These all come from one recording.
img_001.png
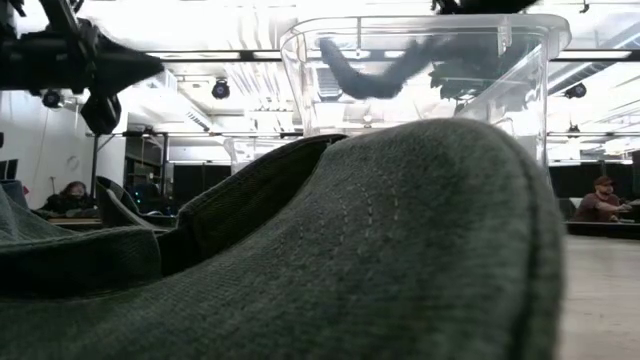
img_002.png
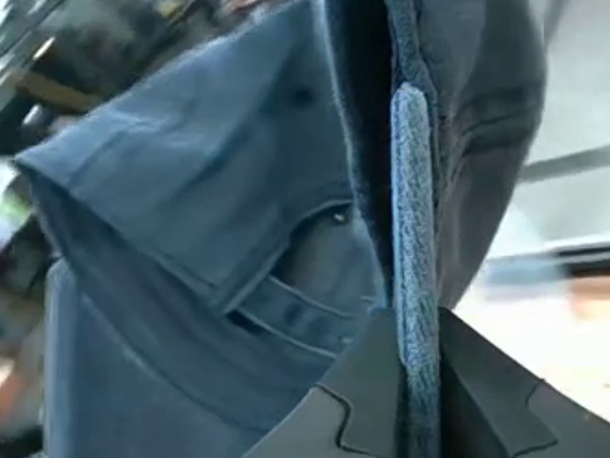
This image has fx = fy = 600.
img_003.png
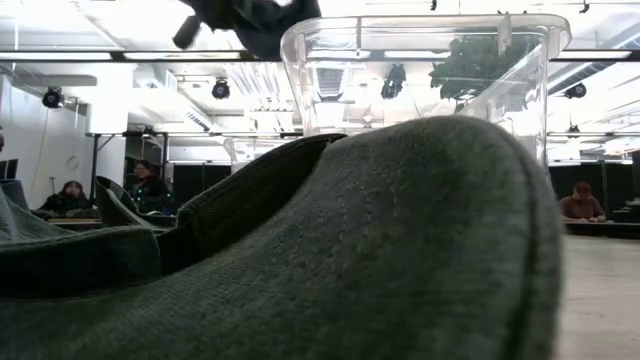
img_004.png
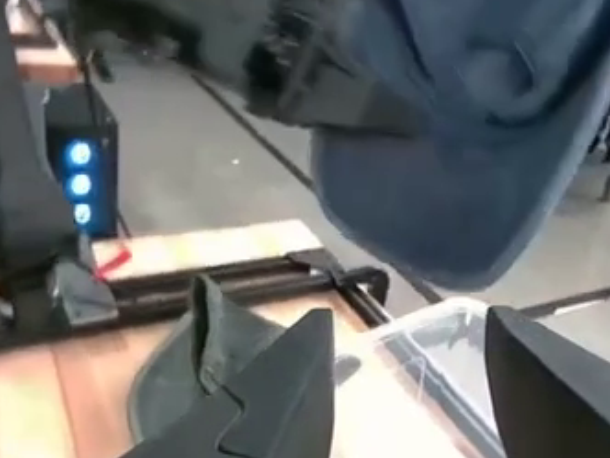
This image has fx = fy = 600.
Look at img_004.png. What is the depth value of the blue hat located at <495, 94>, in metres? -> 0.29
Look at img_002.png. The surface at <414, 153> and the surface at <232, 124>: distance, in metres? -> 0.12
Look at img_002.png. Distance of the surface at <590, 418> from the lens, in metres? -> 0.06
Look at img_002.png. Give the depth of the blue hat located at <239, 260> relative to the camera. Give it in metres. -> 0.19
